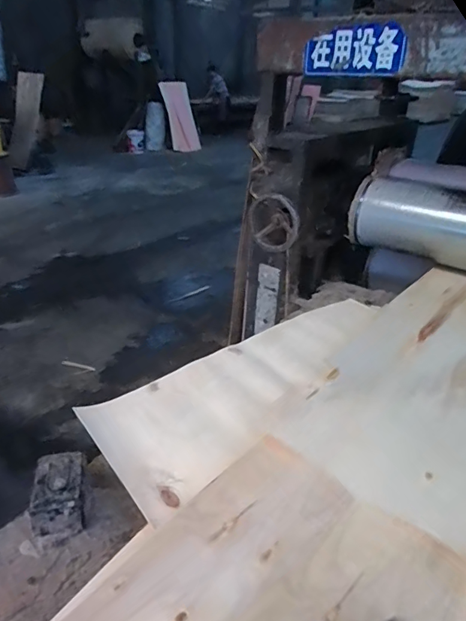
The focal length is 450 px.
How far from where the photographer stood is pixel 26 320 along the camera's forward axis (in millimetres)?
2650

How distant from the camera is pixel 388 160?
1.30m

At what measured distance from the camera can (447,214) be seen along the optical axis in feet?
3.85

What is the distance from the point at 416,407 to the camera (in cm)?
75.2

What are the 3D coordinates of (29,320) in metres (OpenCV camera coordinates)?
(-1.208, 0.059, 2.654)

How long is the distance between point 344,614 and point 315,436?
24.8cm

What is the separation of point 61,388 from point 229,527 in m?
1.70

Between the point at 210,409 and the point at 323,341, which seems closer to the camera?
the point at 210,409

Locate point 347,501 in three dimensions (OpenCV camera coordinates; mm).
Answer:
(154, 258, 604)

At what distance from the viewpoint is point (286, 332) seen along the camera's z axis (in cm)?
104.5

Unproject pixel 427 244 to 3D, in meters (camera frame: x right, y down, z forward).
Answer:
(0.536, -0.180, 1.229)

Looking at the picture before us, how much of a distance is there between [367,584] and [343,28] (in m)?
1.04

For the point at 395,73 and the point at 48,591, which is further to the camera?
the point at 395,73

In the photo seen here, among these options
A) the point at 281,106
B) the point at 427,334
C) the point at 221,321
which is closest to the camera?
the point at 427,334

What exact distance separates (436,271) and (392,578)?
883 millimetres

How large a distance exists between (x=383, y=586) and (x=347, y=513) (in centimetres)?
9.4

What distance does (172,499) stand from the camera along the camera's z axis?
67.6 cm

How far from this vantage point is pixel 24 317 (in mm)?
2658

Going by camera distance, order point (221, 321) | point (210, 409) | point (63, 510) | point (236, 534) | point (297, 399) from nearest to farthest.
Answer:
point (236, 534) → point (63, 510) → point (297, 399) → point (210, 409) → point (221, 321)

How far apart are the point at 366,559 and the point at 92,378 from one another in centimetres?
183.5

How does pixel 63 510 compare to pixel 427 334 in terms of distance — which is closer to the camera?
pixel 63 510

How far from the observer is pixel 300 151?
3.671 ft

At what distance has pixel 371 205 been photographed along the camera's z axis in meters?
1.25
